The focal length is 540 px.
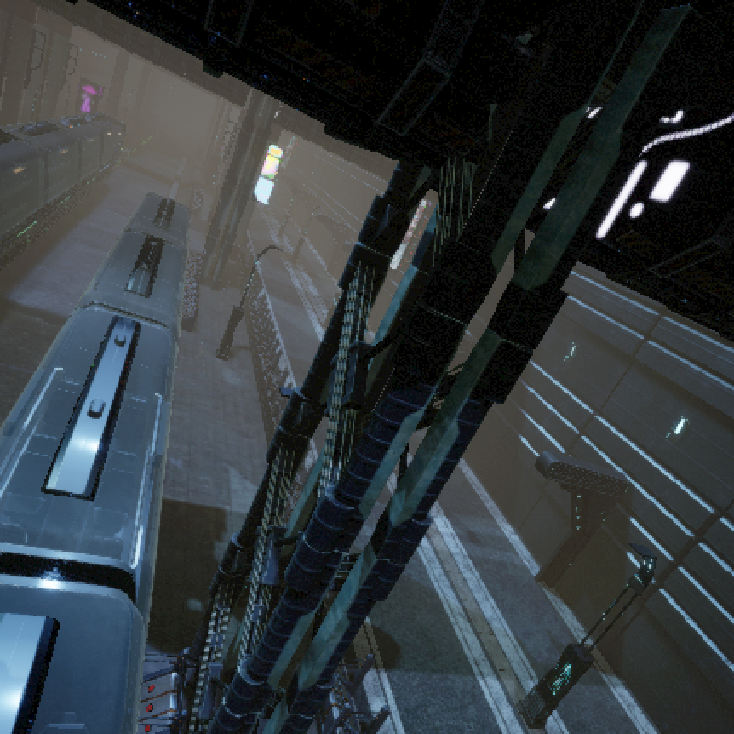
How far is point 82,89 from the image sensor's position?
199 feet

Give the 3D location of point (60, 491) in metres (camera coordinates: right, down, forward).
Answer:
(-3.81, 1.56, 6.65)

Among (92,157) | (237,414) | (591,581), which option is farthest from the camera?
(92,157)

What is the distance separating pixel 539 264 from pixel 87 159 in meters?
44.1

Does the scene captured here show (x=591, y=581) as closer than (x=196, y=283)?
Yes

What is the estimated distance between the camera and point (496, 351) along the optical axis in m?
5.59

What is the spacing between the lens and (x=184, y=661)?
949 centimetres

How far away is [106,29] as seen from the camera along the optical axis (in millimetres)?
28209

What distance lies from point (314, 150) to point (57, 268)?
2347 inches

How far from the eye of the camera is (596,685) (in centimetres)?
1540

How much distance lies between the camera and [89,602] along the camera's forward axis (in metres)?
5.78

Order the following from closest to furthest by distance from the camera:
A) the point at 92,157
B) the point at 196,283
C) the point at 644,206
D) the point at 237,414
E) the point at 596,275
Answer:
the point at 644,206, the point at 237,414, the point at 596,275, the point at 196,283, the point at 92,157

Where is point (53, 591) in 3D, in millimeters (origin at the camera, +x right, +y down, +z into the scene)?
(-3351, 2414, 5617)

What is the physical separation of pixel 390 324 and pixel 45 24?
4989 centimetres

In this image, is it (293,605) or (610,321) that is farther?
(610,321)

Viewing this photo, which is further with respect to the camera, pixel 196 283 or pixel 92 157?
pixel 92 157

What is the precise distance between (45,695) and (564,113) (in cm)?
831

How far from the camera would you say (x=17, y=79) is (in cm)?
3610

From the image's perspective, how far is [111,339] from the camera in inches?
414

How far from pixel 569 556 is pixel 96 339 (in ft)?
54.5

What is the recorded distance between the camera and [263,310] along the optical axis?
32.6m

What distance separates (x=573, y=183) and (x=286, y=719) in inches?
302

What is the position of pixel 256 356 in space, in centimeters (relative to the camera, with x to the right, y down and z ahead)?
(-531, -39, 2640)
